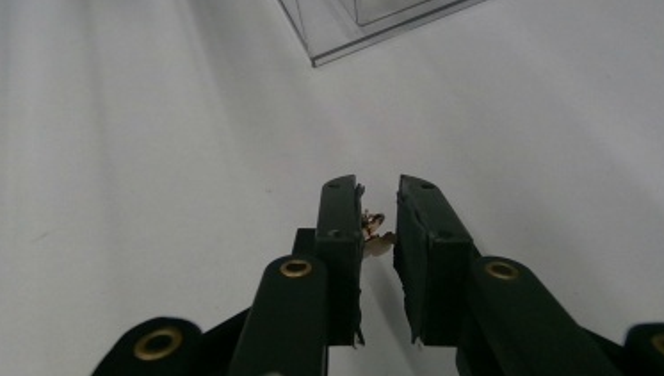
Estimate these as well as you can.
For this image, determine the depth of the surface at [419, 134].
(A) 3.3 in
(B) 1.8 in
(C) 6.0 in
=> C
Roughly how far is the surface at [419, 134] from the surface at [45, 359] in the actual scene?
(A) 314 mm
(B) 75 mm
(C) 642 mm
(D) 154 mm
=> D
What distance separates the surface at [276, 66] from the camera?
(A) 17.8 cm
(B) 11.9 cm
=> A
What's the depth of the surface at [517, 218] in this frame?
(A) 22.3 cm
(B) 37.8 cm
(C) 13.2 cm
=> C
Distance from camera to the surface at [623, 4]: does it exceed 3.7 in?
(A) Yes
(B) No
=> A
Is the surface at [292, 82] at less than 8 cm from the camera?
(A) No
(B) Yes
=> A
